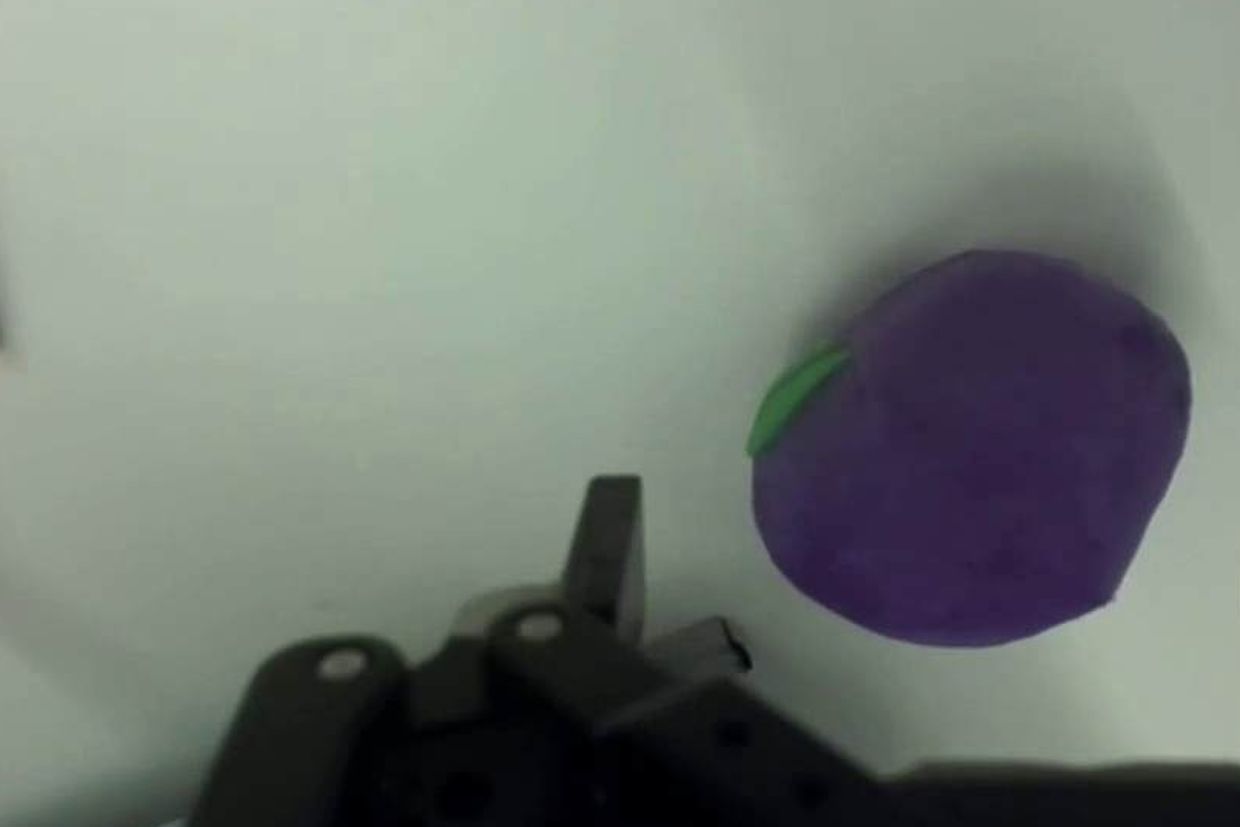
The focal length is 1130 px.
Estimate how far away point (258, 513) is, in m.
0.264
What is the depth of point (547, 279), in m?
0.238
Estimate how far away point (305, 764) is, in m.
0.095
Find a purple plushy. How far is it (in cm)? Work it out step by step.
Pixel: (960, 475)
Edge pixels: (876, 630), (1081, 268)
Span in pixels = sqrt((1081 - 876)^2 + (630 - 268)^2) = 416 px
True span: about 7.7 cm
Distance = focal length * true span / span in pixels = 1130 * 7.7 / 416 = 20.9 cm
